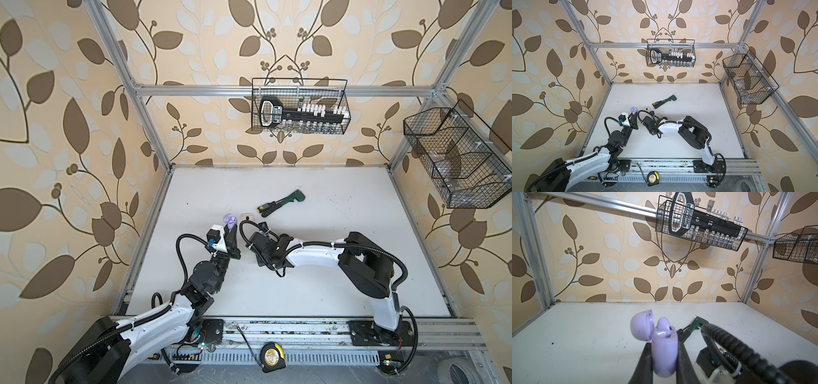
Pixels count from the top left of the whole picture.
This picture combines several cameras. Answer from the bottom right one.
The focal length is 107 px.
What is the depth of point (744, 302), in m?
0.806
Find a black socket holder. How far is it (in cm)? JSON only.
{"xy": [718, 225], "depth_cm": 42.0}
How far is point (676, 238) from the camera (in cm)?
55.9
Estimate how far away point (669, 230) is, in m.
0.397
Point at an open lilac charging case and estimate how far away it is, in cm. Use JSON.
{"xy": [665, 358], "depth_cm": 7.2}
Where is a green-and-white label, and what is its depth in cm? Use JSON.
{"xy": [686, 217], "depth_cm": 38.8}
